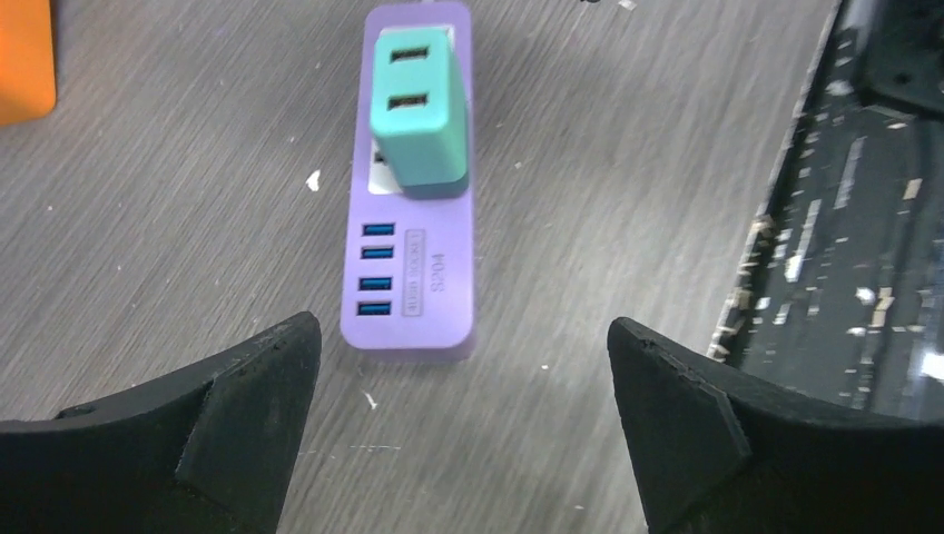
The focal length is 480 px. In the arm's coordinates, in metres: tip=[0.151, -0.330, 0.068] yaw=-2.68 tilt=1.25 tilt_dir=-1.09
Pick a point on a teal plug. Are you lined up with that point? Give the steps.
Teal plug: pixel (418, 99)
Where the gripper would land if it went straight down: (469, 346)
Offset right in the image ≈ -0.013 m
Offset up in the image ≈ 0.067 m
Image right, in the arm's axes = (cos(yaw), sin(yaw)) = (cos(-2.68), sin(-2.68)) = (-0.895, -0.445)
Image up, in the arm's axes = (-sin(yaw), cos(yaw)) = (0.445, -0.895)
Move = offset right × image right + offset up × image up = -0.013 × (-0.895, -0.445) + 0.067 × (0.445, -0.895) = (0.041, -0.054) m
Goal = tip + move = (0.151, -0.330) + (0.041, -0.054) = (0.192, -0.384) m
Distance to move = √(0.041² + (-0.054)²) = 0.068 m
Lined up (within 0.02 m)? 0.068 ≥ 0.02, so no
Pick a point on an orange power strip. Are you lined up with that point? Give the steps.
Orange power strip: pixel (28, 66)
Where the gripper would land if it went straight down: (469, 346)
Offset right in the image ≈ -0.218 m
Offset up in the image ≈ 0.142 m
Image right, in the arm's axes = (cos(yaw), sin(yaw)) = (cos(-2.68), sin(-2.68)) = (-0.895, -0.445)
Image up, in the arm's axes = (-sin(yaw), cos(yaw)) = (0.445, -0.895)
Move = offset right × image right + offset up × image up = -0.218 × (-0.895, -0.445) + 0.142 × (0.445, -0.895) = (0.258, -0.030) m
Goal = tip + move = (0.151, -0.330) + (0.258, -0.030) = (0.409, -0.360) m
Distance to move = √(0.258² + (-0.030)²) = 0.260 m
Lined up (within 0.02 m)? 0.260 ≥ 0.02, so no
